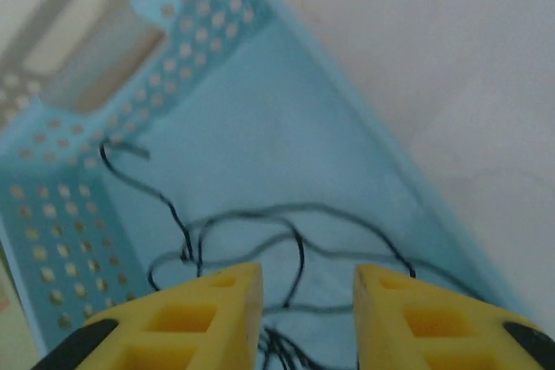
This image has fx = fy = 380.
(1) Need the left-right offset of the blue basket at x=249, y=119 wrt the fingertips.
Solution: Left: 4 centimeters
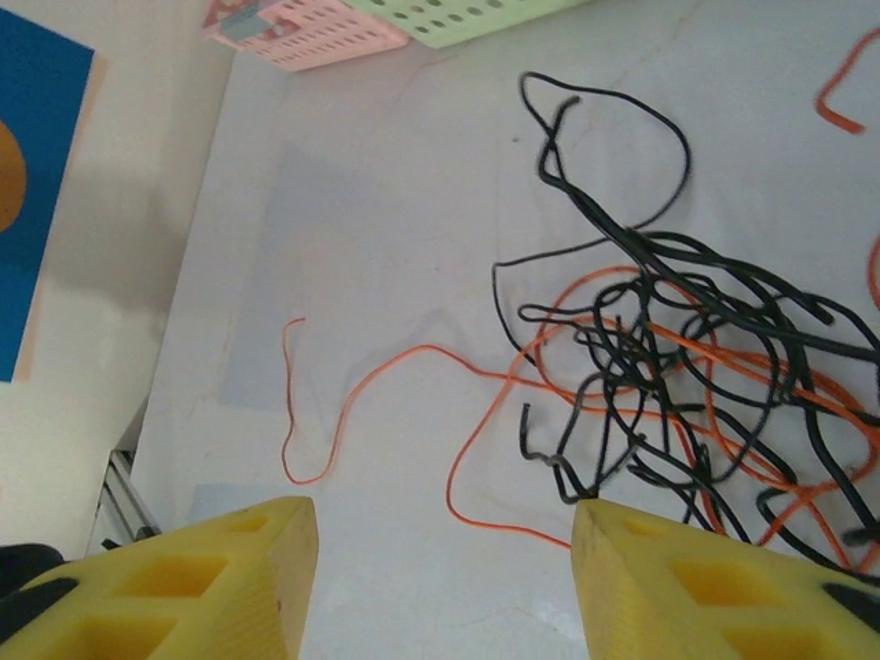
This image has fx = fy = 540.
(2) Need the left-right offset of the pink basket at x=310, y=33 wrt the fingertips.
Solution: Left: 9 centimeters
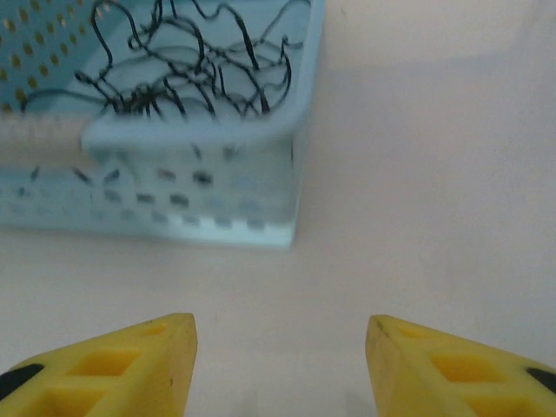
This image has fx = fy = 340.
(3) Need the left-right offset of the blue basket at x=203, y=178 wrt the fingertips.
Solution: Left: 3 centimeters
